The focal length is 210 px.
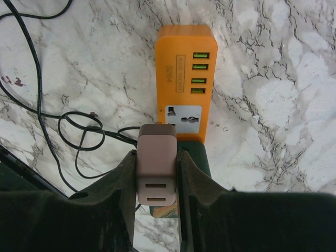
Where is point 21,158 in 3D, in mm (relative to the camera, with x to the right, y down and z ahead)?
(-205, 43, 281)

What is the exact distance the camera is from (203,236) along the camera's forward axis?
0.202 ft

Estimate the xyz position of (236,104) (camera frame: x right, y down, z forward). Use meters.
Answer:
(0.074, -0.025, 0.227)

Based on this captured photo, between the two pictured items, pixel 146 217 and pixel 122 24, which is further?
pixel 146 217

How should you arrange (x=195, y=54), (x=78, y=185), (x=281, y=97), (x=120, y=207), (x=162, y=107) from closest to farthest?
(x=120, y=207)
(x=195, y=54)
(x=162, y=107)
(x=281, y=97)
(x=78, y=185)

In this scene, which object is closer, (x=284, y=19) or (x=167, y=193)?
(x=167, y=193)

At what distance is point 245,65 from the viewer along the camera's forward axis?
19.9 cm

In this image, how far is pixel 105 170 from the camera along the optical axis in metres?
0.296

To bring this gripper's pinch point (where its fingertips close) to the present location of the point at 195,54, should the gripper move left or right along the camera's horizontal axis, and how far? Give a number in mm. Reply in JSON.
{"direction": "right", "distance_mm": 26}

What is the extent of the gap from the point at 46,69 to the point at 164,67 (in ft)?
0.399

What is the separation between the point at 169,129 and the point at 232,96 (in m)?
0.107

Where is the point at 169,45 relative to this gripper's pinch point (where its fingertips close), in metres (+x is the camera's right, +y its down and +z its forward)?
(0.006, -0.082, 0.008)

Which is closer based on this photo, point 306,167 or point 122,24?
point 122,24

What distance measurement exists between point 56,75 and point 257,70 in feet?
0.658

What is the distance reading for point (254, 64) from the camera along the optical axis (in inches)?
7.80

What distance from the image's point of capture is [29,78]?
0.679 ft

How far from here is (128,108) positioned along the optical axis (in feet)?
0.755

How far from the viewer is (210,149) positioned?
26.9 cm

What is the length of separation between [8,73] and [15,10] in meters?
0.065

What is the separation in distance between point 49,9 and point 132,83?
91 mm

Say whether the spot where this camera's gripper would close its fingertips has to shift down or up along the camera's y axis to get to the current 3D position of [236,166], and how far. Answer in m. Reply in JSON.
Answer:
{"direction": "down", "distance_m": 0.036}

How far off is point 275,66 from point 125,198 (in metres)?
0.189

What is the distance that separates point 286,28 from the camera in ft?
0.583

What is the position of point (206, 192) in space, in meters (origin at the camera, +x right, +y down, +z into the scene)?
(0.013, 0.023, 0.074)

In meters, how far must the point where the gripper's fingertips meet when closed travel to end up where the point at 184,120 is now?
0.062

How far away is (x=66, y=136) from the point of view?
25.6 centimetres

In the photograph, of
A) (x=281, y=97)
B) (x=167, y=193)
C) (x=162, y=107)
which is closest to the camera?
(x=167, y=193)
